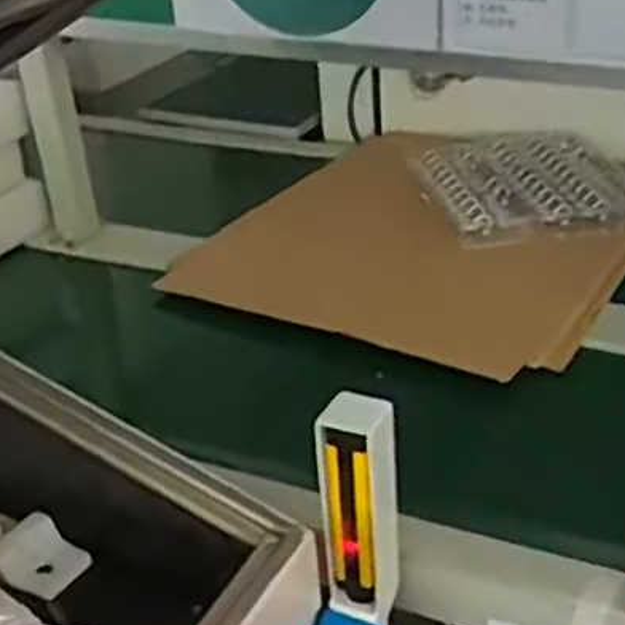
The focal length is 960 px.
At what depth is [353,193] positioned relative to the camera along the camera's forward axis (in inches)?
41.97

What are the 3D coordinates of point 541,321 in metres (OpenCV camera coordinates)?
(0.222, 0.009, 0.931)

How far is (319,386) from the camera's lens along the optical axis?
93.0 cm

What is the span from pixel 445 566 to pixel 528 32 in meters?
0.44

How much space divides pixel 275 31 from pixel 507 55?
22.6 cm

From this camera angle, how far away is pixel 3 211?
1.18 metres

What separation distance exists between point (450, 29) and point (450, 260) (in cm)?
23.6

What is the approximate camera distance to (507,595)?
666 millimetres

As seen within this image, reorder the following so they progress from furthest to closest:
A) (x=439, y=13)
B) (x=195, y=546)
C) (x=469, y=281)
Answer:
(x=469, y=281)
(x=439, y=13)
(x=195, y=546)

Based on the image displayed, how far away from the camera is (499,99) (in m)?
1.26

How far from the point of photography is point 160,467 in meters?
0.64

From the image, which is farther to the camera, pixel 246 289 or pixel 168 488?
pixel 246 289

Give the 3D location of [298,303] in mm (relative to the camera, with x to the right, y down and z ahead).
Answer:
(-14, -9, 1045)

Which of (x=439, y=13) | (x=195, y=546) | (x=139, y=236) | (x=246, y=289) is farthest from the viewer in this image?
(x=139, y=236)

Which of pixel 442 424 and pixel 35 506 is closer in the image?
pixel 35 506

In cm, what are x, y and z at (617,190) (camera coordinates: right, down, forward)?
(34.4, -13.7, 109.1)

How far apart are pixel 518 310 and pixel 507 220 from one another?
15.6 centimetres

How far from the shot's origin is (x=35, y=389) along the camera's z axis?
0.66 m

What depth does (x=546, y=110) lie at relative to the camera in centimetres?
125.1

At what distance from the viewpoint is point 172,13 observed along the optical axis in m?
0.95

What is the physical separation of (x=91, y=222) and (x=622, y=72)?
0.64 m

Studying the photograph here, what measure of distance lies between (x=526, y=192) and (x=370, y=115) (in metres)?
0.33

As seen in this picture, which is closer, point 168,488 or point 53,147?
point 168,488
